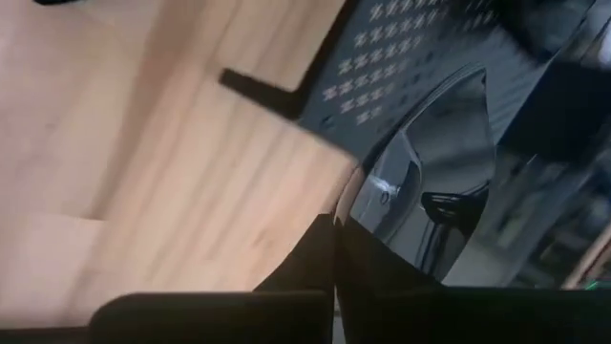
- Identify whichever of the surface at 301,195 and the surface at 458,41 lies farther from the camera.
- the surface at 301,195
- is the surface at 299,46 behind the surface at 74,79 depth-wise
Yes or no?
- yes
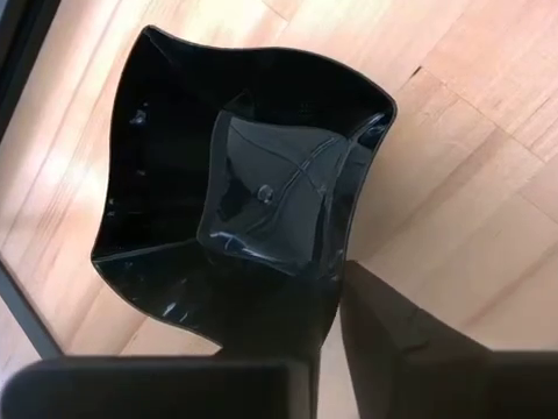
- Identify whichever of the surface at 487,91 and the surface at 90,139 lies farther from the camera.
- the surface at 90,139
